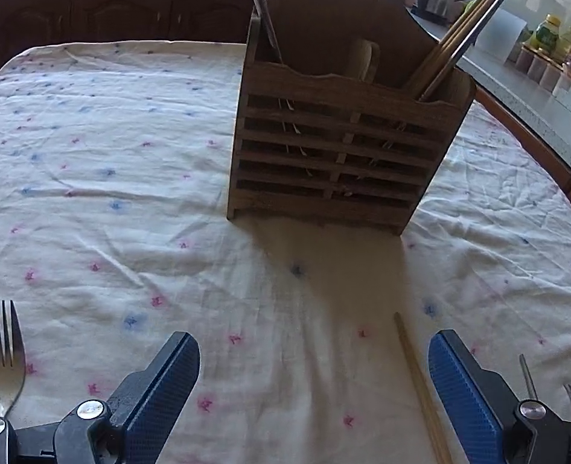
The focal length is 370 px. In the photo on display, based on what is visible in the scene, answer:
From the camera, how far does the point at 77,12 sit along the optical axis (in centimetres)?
92.1

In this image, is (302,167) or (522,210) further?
(522,210)

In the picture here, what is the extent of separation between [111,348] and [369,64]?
8.29 inches

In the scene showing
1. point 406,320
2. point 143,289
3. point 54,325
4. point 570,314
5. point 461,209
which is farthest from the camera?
point 461,209

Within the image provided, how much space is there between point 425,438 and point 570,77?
1.045 metres

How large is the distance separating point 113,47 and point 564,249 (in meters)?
0.628

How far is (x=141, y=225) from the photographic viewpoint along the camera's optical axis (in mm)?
242

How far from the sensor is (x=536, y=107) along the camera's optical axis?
58.5 centimetres

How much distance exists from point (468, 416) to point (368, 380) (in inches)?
4.80

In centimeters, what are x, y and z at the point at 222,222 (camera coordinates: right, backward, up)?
(-4.5, -26.1, 0.6)

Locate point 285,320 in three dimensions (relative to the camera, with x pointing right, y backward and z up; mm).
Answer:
(-1, -214, -51)

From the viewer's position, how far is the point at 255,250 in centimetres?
24.7

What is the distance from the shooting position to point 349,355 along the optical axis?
0.204 m

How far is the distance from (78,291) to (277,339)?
0.121 m

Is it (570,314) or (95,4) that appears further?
(95,4)

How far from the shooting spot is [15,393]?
0.141 meters

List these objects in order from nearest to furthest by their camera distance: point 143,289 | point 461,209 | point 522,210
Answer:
point 143,289 → point 461,209 → point 522,210

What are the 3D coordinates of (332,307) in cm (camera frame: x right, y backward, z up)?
(2.9, -22.7, -4.7)

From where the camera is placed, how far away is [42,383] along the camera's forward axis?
151 mm

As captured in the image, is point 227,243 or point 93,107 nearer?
point 227,243

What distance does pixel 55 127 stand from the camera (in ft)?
1.008

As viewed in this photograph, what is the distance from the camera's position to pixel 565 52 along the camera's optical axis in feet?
2.851

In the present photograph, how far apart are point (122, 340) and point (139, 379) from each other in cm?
10.9
